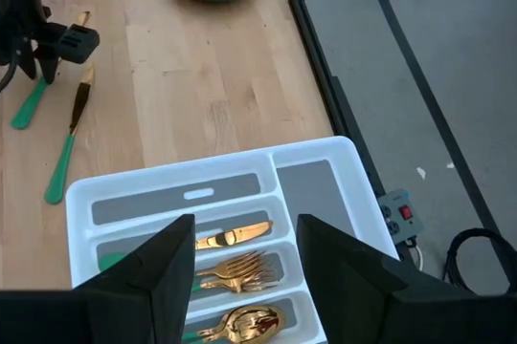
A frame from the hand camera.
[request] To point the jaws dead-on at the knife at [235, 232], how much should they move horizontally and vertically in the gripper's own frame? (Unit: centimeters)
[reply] 1.2 centimeters to the right / 16.3 centimeters down
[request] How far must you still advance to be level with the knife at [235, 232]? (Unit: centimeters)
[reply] 26.5 centimeters
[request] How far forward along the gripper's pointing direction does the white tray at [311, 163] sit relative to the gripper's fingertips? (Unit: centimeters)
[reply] 34.6 centimeters
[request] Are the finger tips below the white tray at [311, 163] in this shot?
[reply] yes
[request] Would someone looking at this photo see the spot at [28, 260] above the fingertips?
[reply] no
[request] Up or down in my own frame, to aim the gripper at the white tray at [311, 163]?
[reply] down
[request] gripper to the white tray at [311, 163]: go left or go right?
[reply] right
